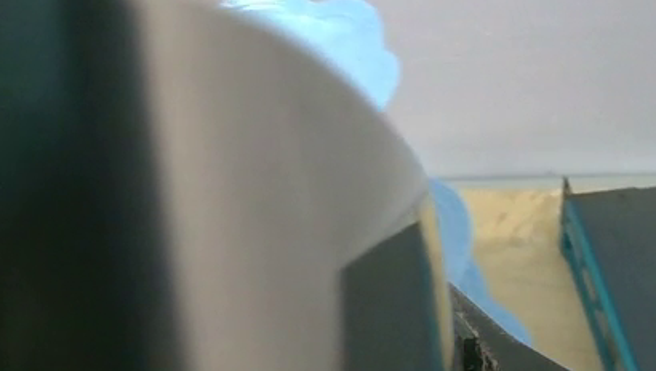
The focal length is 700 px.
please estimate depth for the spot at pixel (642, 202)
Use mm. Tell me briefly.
The spot at pixel (642, 202) sits about 424 mm away.
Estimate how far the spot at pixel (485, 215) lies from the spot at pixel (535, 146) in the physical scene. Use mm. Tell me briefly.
roughly 75 mm
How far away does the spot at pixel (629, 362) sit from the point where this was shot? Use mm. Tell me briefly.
346 mm or so.
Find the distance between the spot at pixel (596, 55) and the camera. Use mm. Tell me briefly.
It's roughly 478 mm from the lens.
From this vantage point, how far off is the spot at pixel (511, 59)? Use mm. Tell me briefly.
It's 490 mm away.
